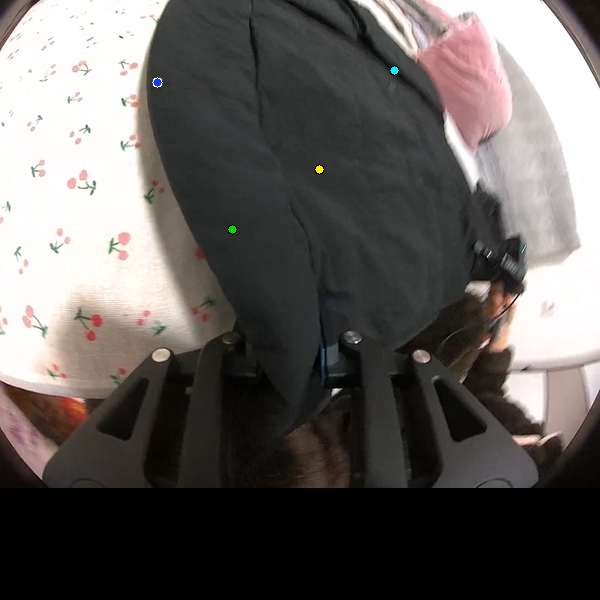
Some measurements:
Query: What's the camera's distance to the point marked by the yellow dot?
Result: approx. 0.155 m
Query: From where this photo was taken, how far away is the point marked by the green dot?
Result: approx. 0.093 m
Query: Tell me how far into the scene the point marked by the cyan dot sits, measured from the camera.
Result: approx. 0.282 m
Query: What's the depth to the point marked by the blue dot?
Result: approx. 0.093 m
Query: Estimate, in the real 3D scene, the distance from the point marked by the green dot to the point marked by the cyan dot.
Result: approx. 0.395 m
